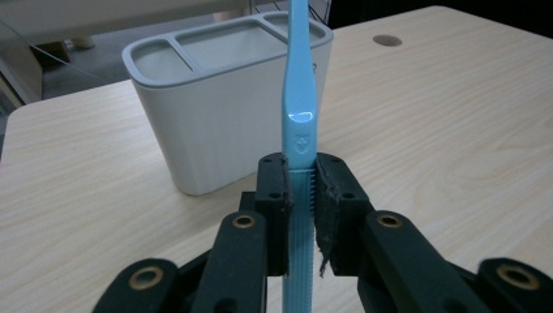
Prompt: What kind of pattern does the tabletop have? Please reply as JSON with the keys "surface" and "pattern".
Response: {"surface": "tabletop", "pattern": "pale wood grain"}

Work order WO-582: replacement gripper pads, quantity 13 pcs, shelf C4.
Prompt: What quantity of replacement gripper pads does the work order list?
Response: 13 pcs

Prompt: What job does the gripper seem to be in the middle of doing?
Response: It seems to be handling a light-blue toothbrush, perhaps to put it in the holder behind it.

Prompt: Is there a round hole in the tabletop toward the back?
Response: Yes, there is.

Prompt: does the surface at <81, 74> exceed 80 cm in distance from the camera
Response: Yes.

